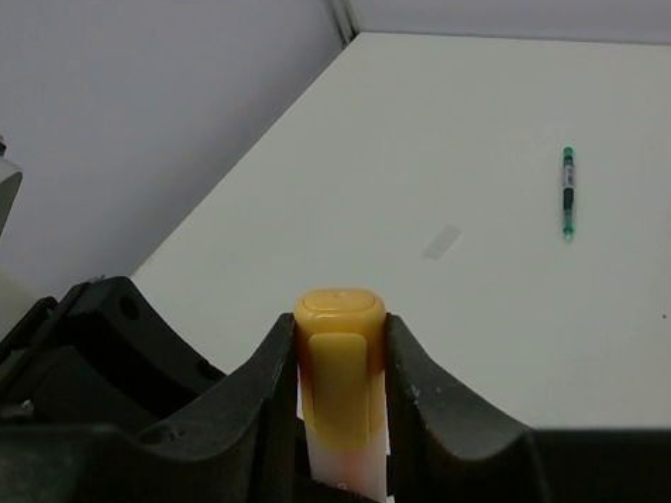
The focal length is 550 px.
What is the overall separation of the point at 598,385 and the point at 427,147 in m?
0.34

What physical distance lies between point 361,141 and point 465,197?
0.593ft

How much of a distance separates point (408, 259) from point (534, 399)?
18.4 cm

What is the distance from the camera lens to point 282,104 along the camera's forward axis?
869 mm

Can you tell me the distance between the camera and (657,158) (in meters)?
0.52

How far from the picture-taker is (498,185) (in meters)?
0.56

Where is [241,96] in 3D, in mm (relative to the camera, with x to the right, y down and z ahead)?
(-135, -225, 803)

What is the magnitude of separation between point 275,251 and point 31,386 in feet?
1.59

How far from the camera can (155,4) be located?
0.67 metres

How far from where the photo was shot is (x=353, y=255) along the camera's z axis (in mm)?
568

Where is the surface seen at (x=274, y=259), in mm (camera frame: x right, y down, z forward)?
(-66, 9, 605)

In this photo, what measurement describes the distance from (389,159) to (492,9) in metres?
0.29

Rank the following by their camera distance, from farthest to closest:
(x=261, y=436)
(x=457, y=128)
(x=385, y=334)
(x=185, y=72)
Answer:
(x=185, y=72) > (x=457, y=128) > (x=385, y=334) > (x=261, y=436)

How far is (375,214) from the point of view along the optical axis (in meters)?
0.60

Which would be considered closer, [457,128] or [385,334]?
[385,334]

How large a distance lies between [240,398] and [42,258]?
2.096 feet

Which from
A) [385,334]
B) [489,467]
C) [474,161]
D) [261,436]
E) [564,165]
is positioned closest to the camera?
[489,467]

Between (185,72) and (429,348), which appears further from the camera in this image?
(185,72)

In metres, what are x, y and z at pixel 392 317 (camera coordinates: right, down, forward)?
(0.015, 0.017, 0.140)

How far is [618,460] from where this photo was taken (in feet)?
0.11

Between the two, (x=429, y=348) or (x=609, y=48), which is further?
(x=609, y=48)

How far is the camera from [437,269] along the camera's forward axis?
52.0cm

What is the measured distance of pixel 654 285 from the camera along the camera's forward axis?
434mm
